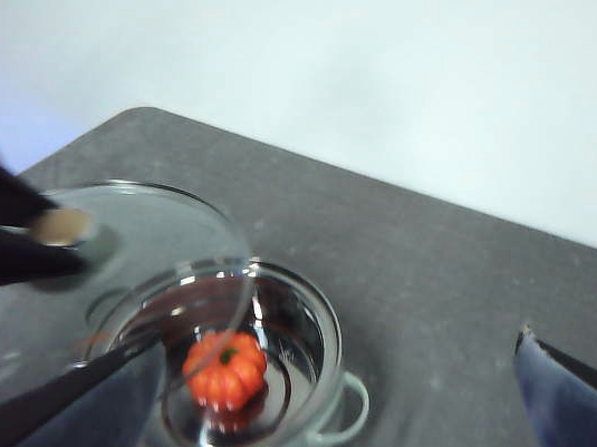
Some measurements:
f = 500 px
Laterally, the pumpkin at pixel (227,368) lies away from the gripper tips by 111 millimetres to the left.
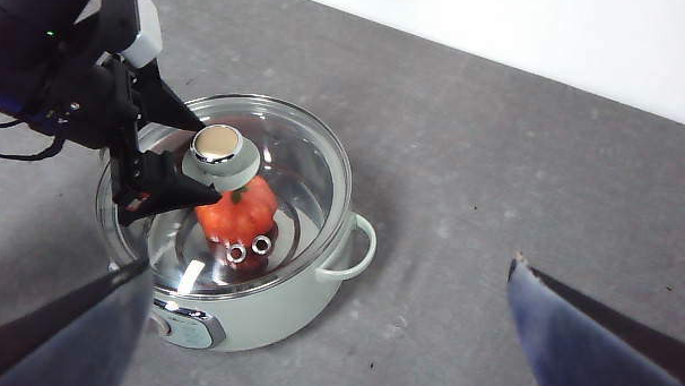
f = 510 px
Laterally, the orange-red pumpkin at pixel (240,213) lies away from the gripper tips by 91 millimetres to the left.
